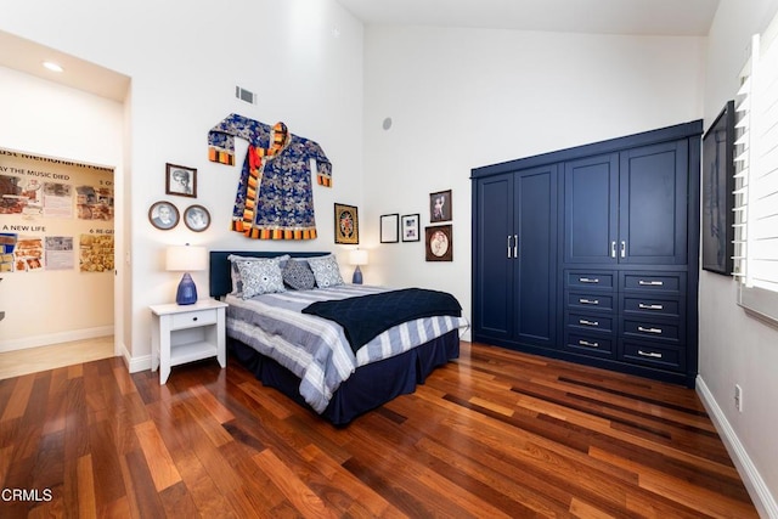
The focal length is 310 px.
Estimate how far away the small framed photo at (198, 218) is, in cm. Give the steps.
Endpoints: (183, 219), (211, 219)
Physical size: about 30.2 cm
Size in pixels = 211 - 183 = 28 px
Depth = focal length * physical size / size in pixels = 310 * 30.2 / 28 = 334.4 cm
